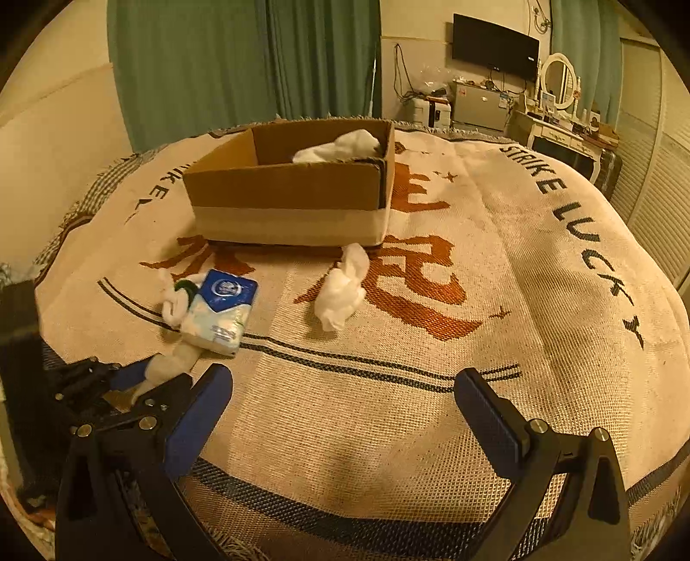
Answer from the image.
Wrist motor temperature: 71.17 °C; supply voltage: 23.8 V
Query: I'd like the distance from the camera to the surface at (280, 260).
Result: The z-distance from the camera to the surface at (280, 260) is 285 millimeters.
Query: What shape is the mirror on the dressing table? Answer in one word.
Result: Oval
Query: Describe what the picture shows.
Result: A gripper's view of a bed covered with a woven blanket, with an open cardboard box, a tissue packet and crumpled white tissues on it, and a bedroom behind.
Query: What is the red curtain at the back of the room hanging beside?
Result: The curtain is green, not red; it hangs beside a wall.
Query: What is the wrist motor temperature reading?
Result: 71.17 °C
